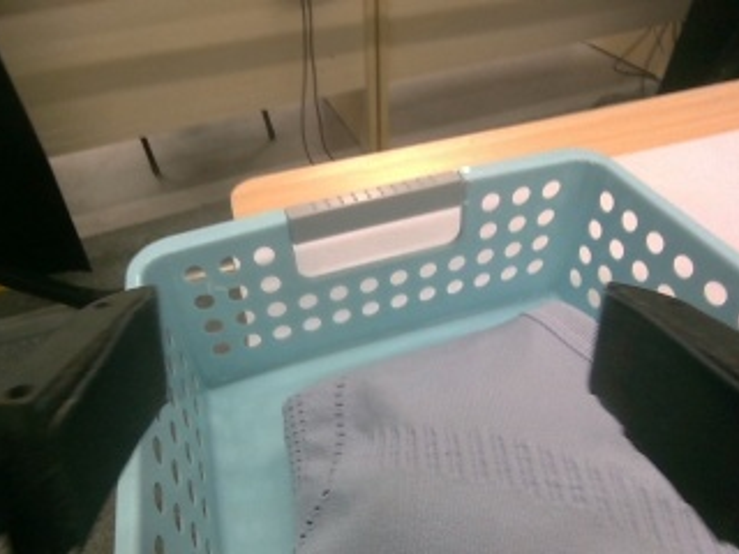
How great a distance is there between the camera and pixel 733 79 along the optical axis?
1.331 m

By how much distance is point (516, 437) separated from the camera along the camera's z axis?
156mm

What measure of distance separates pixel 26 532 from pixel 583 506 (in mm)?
136

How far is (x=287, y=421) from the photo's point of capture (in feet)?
0.640

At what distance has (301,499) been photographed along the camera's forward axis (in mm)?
174

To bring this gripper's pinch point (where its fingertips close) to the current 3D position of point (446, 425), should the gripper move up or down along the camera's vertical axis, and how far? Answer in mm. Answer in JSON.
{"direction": "down", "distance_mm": 39}

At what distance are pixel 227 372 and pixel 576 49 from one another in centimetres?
229.5

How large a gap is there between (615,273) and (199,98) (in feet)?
4.107

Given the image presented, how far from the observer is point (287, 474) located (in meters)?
0.215

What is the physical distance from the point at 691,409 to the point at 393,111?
5.997 ft

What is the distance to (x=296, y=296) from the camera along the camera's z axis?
0.763ft

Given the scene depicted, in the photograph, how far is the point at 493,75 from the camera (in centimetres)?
197.8

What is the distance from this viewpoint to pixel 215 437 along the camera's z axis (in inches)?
8.91

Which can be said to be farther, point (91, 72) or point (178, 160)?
point (178, 160)

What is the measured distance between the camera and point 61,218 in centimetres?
100.8

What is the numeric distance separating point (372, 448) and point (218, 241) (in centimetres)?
10.2

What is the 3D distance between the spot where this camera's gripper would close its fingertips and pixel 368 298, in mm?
133

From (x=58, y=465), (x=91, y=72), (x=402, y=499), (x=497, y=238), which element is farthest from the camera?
(x=91, y=72)

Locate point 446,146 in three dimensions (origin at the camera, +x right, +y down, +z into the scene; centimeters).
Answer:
(6.6, -11.3, 44.2)

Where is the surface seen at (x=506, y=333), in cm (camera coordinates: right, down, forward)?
(5.1, 2.1, 19.1)

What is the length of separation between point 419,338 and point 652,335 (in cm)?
18.3

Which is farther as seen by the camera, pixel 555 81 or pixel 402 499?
pixel 555 81

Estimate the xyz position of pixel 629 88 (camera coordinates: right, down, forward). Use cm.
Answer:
(93.0, -67.8, 187.5)

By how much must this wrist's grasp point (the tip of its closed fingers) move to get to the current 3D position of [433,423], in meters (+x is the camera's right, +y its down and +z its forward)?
(0.020, 0.039, 0.047)

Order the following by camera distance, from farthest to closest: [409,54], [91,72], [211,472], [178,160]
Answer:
[178,160] → [409,54] → [91,72] → [211,472]

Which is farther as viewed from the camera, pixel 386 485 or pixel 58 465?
pixel 386 485

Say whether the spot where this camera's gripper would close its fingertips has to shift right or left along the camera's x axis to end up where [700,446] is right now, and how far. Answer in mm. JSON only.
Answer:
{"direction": "right", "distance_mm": 47}
